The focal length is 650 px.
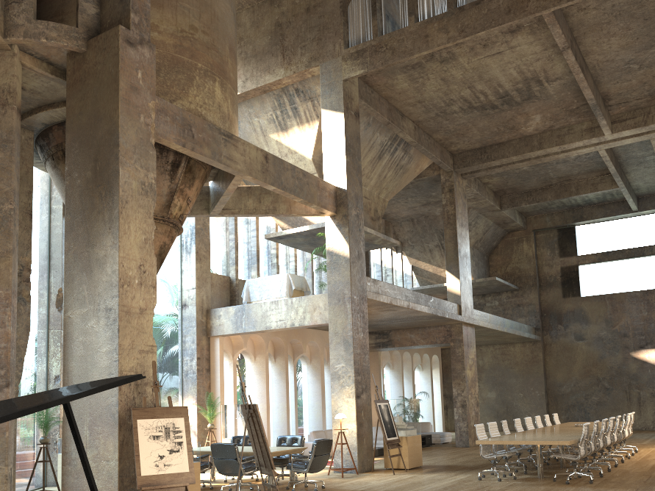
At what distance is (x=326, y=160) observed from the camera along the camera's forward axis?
49.6 feet

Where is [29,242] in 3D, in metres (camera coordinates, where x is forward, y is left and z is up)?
(10.93, 5.04, 0.05)

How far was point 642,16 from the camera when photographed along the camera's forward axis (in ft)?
47.3

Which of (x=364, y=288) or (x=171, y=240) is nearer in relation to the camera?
(x=171, y=240)

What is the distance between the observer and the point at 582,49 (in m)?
15.6

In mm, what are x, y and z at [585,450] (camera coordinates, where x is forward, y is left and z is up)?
(11190, -4582, -3632)

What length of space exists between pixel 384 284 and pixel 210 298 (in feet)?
15.1

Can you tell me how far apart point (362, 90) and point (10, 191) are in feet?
32.4

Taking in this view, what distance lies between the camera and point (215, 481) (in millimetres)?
12510

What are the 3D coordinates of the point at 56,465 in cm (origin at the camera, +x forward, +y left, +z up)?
(1260, 551, -446)

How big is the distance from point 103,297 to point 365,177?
12.3 m

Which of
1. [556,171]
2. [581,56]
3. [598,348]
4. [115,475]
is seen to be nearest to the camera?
[115,475]

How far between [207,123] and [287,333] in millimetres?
9180

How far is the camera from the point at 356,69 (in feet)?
49.7

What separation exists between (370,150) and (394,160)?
4.60 ft

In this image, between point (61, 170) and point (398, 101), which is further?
point (398, 101)

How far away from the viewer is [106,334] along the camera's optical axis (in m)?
7.91

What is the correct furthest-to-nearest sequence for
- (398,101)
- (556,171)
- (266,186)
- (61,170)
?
(556,171), (398,101), (266,186), (61,170)

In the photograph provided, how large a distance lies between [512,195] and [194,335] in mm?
14850

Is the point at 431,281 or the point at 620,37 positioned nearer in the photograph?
the point at 620,37

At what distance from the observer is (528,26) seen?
14605 millimetres

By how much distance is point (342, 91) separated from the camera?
15.2 metres

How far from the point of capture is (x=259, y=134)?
57.7 feet
